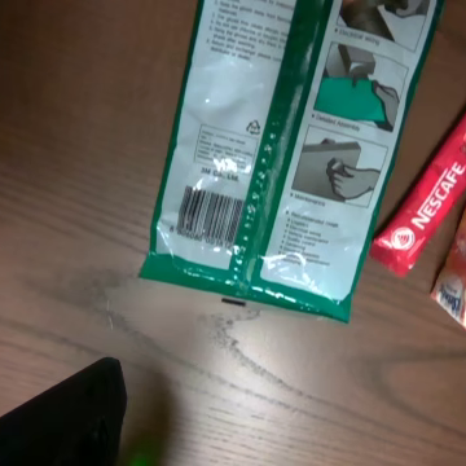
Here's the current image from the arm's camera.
Could you tell me how far to the left or right the long shiny green packet located at (280,143) is from the fingers, in millimeters? Don't use digits.
Left: eight millimetres.
Checking: how far is the long shiny green packet located at (280,143) from my camera right now, in millimeters? Don't use digits.
Two hundred forty-six millimetres.
